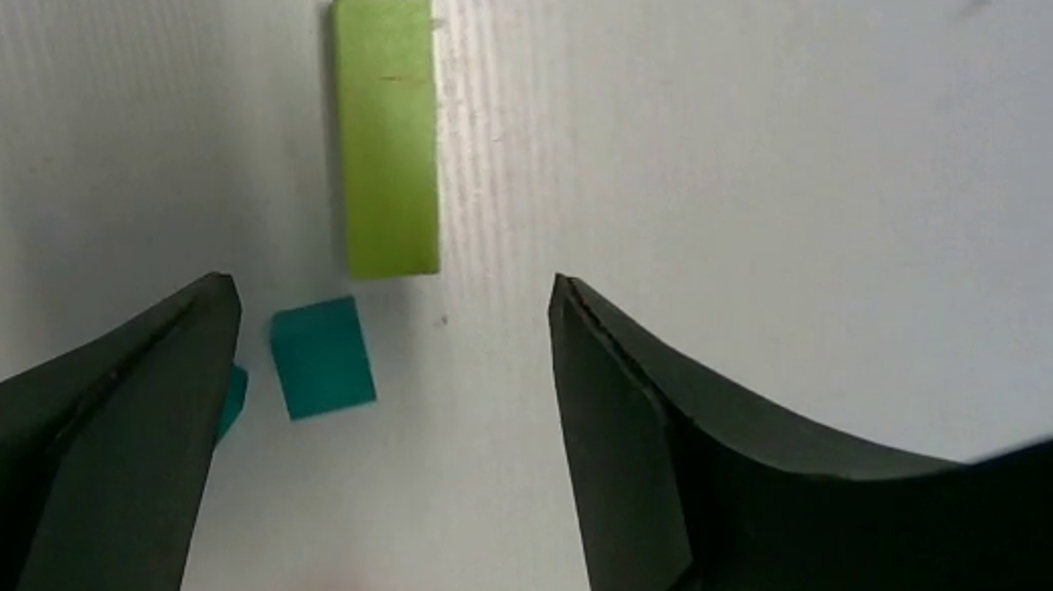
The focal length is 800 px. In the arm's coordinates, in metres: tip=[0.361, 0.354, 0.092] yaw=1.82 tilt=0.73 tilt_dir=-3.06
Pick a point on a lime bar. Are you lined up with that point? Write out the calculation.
Lime bar: pixel (387, 132)
Spot straight below the gripper: (367, 231)
Gap right in the picture ≈ 0.006 m
Gap up in the picture ≈ 0.026 m
Picture right, in the arm's axes = (cos(yaw), sin(yaw)) = (cos(1.82), sin(1.82)) = (-0.247, 0.969)
Picture up, in the arm's axes = (-sin(yaw), cos(yaw)) = (-0.969, -0.247)
Move = gap right × picture right + gap up × picture up = 0.006 × (-0.247, 0.969) + 0.026 × (-0.969, -0.247) = (-0.027, -0.001) m
Goal = tip + move = (0.361, 0.354) + (-0.027, -0.001) = (0.334, 0.353) m
Length of the move = √((-0.027)² + (-0.001)²) = 0.027 m
Lined up (within 0.02 m)? 0.027 ≥ 0.02, so no
